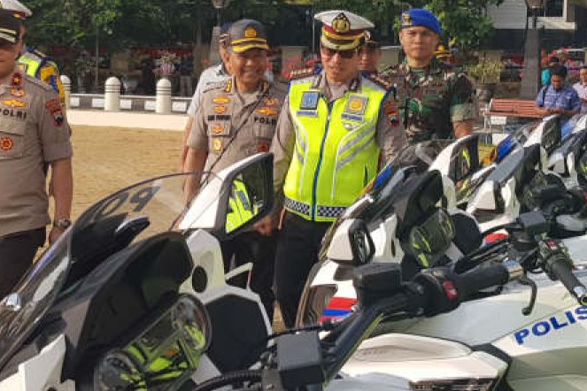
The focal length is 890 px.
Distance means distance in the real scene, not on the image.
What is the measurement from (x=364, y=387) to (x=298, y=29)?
124ft

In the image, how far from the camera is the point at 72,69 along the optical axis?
33.7 metres

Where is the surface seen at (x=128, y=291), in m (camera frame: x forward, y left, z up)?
(1.70, 0.30, -0.18)

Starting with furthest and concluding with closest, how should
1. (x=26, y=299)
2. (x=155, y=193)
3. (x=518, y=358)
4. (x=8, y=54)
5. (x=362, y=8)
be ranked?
(x=362, y=8)
(x=8, y=54)
(x=518, y=358)
(x=155, y=193)
(x=26, y=299)

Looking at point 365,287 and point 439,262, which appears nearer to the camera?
point 365,287

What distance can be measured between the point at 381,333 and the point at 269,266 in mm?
2247

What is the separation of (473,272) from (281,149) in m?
3.11

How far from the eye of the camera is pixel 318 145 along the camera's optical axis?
4484 mm

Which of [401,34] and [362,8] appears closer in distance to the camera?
[401,34]

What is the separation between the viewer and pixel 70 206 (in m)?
4.65

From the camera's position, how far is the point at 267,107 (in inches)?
204

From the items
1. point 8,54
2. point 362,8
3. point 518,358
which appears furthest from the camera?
point 362,8

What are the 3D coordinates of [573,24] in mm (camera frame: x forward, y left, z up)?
(40213, -13008, 7966)

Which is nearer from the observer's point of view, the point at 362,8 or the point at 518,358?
the point at 518,358

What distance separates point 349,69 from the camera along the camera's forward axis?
4579mm

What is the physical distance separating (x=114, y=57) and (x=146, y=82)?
2.87m

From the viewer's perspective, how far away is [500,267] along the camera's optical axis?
1.77m

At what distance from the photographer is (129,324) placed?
1.70 m

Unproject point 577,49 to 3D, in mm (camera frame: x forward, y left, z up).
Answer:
(36530, -11994, 6180)

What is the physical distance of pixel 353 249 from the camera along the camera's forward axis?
2.63m

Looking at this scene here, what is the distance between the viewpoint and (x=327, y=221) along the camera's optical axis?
446 centimetres

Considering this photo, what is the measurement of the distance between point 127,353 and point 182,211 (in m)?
0.43

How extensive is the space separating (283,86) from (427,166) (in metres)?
2.09
